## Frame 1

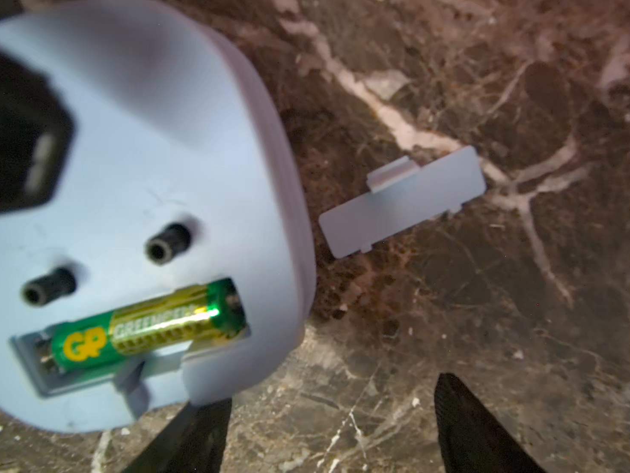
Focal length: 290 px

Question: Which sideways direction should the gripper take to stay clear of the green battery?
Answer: right

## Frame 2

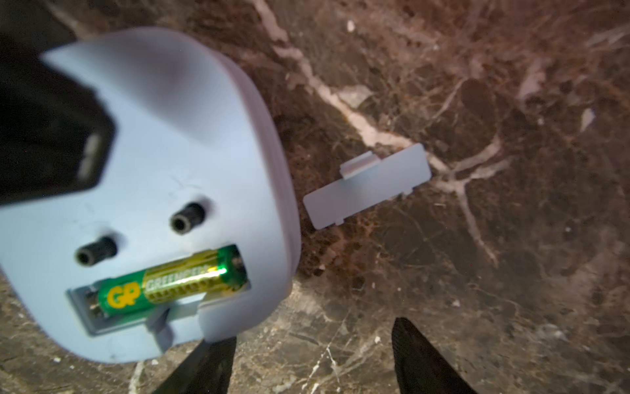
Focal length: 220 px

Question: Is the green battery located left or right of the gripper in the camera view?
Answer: left

